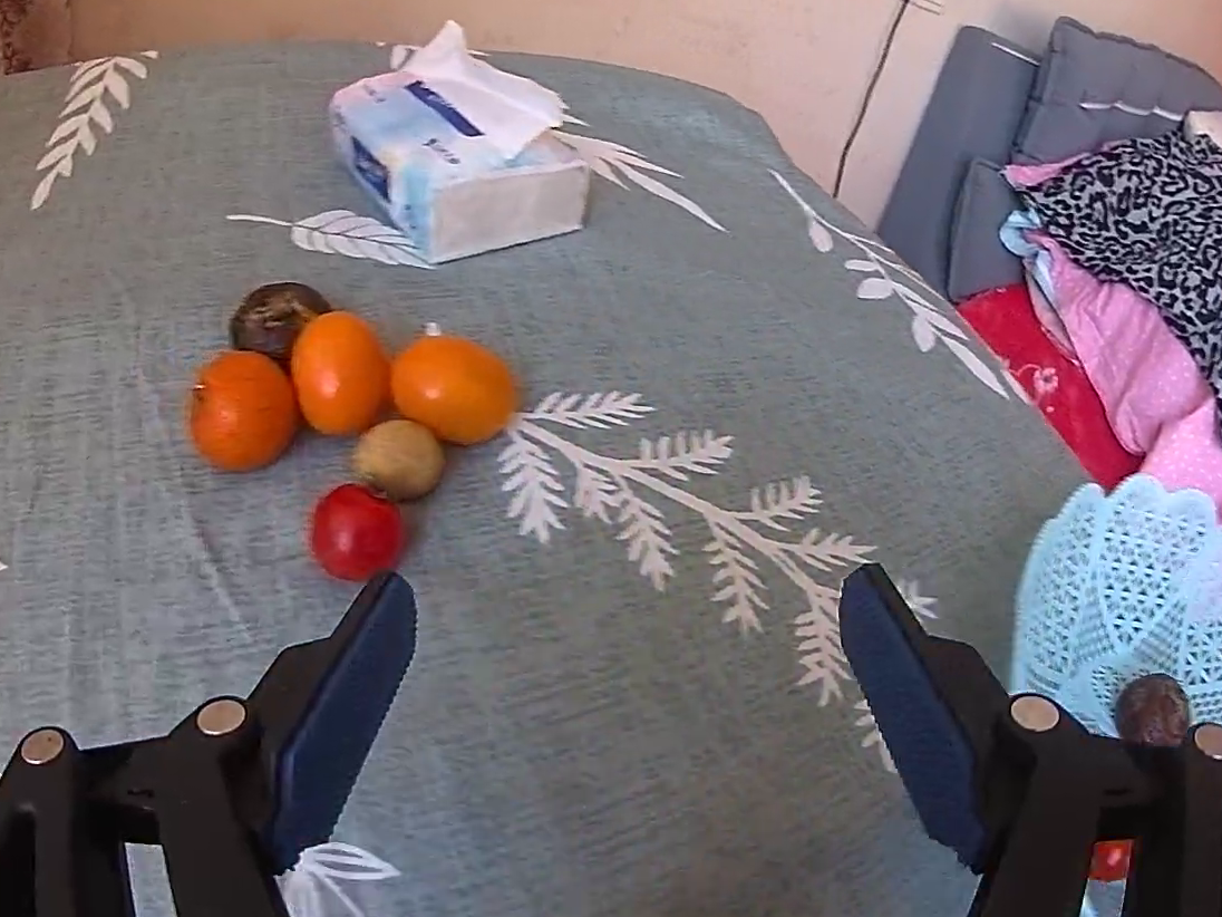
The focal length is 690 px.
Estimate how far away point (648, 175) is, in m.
0.430
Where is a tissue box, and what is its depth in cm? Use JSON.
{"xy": [456, 175], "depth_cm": 28.4}
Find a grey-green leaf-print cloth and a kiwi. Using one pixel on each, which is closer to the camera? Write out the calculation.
Grey-green leaf-print cloth: pixel (76, 550), depth ≈ 16.2 cm
Kiwi: pixel (398, 456), depth ≈ 20.5 cm
Depths: 16.2 < 20.5
Closer to the camera: grey-green leaf-print cloth
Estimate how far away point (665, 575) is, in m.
0.222
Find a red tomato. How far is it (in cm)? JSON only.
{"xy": [354, 532], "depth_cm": 17.9}
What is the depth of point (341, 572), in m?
0.180
